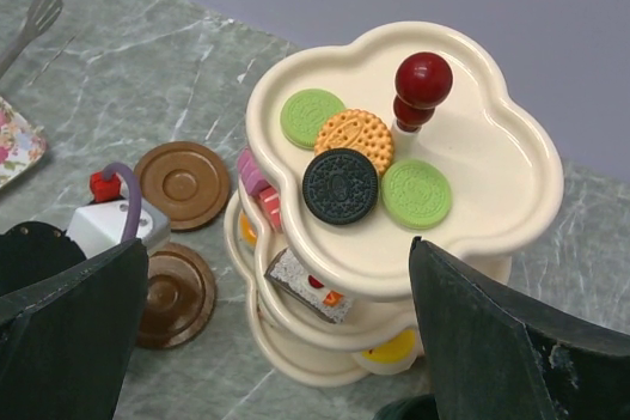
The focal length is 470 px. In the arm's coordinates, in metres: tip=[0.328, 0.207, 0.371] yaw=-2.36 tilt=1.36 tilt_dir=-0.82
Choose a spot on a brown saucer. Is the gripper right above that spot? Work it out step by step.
Brown saucer: pixel (183, 176)
Where the gripper would land: (246, 376)
Gap right in the image ~ -0.083 m
Gap up in the image ~ 0.210 m
Image right, in the arm's axes = (cos(yaw), sin(yaw)) = (cos(-2.36), sin(-2.36)) = (-0.710, -0.704)
Image up, in the arm's axes = (-sin(yaw), cos(yaw)) = (0.704, -0.710)
Move = gap right * image right + gap up * image up = -0.083 * (-0.710, -0.704) + 0.210 * (0.704, -0.710) = (0.207, -0.091) m
Target = tip + move = (0.328, 0.207) + (0.207, -0.091) = (0.535, 0.116) m
Length of the move = sqrt(0.207**2 + (-0.091)**2) = 0.226 m
Lined up (within 0.02 m)? 0.226 >= 0.02, so no
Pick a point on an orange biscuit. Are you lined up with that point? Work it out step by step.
Orange biscuit: pixel (355, 128)
Where the gripper would land: (246, 376)
Gap right in the image ~ 0.053 m
Gap up in the image ~ 0.114 m
Image right, in the arm's axes = (cos(yaw), sin(yaw)) = (cos(-2.36), sin(-2.36)) = (-0.710, -0.704)
Image up, in the arm's axes = (-sin(yaw), cos(yaw)) = (0.704, -0.710)
Move = gap right * image right + gap up * image up = 0.053 * (-0.710, -0.704) + 0.114 * (0.704, -0.710) = (0.043, -0.118) m
Target = tip + move = (0.328, 0.207) + (0.043, -0.118) = (0.371, 0.089) m
Length of the move = sqrt(0.043**2 + (-0.118)**2) = 0.126 m
Lined up (within 0.02 m)? 0.126 >= 0.02, so no
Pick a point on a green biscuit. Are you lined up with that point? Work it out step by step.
Green biscuit: pixel (307, 109)
Where the gripper would land: (246, 376)
Gap right in the image ~ 0.026 m
Gap up in the image ~ 0.140 m
Image right, in the arm's axes = (cos(yaw), sin(yaw)) = (cos(-2.36), sin(-2.36)) = (-0.710, -0.704)
Image up, in the arm's axes = (-sin(yaw), cos(yaw)) = (0.704, -0.710)
Move = gap right * image right + gap up * image up = 0.026 * (-0.710, -0.704) + 0.140 * (0.704, -0.710) = (0.080, -0.118) m
Target = tip + move = (0.328, 0.207) + (0.080, -0.118) = (0.408, 0.089) m
Length of the move = sqrt(0.080**2 + (-0.118)**2) = 0.143 m
Lined up (within 0.02 m)? 0.143 >= 0.02, so no
